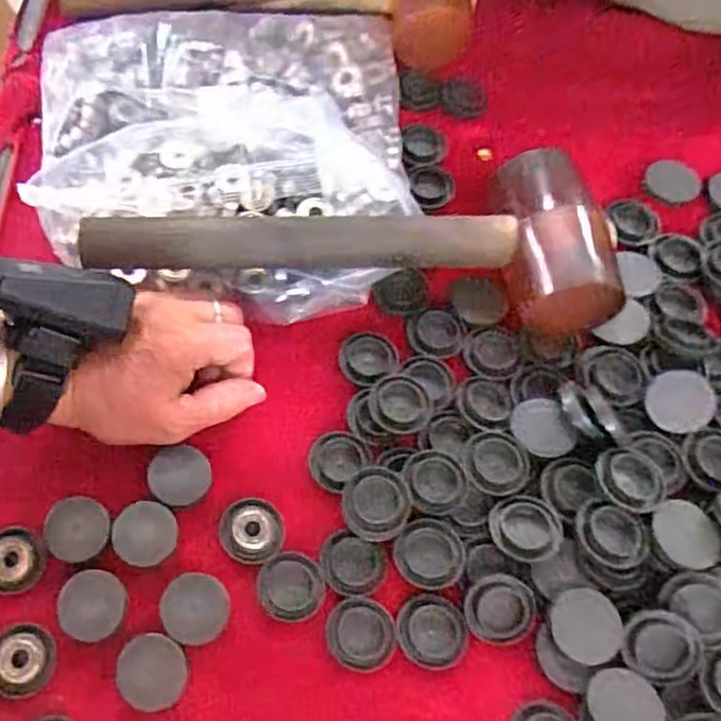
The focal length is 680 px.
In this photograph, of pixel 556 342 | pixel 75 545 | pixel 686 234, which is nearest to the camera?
pixel 75 545

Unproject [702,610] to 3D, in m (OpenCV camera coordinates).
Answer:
(0.154, 0.116, 0.348)

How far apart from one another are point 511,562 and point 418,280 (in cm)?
15.8

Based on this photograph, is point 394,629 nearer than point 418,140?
Yes

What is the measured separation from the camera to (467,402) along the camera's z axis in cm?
38.9

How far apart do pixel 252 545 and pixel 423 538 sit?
3.37 inches

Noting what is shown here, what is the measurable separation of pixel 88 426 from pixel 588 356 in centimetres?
27.7

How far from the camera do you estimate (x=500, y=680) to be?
1.101 ft

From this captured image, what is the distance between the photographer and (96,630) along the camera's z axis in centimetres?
30.8

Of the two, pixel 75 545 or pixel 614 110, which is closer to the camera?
pixel 75 545

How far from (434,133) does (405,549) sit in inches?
11.01

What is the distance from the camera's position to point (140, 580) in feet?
1.050

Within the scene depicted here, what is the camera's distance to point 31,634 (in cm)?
30.6

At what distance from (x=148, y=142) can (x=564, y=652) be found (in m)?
0.338

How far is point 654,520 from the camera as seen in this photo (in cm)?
35.6

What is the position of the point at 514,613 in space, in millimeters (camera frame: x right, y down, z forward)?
(70, 122, 344)

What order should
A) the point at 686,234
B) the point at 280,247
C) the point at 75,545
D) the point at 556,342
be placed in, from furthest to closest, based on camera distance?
the point at 686,234, the point at 556,342, the point at 280,247, the point at 75,545

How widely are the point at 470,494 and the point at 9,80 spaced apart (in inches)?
16.24

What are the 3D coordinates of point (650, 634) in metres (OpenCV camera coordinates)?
(0.130, 0.128, 0.344)

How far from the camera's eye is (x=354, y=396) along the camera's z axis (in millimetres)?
383

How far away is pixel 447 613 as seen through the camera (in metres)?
0.340

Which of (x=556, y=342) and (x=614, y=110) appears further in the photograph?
(x=614, y=110)

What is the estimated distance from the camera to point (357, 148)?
40.6 centimetres
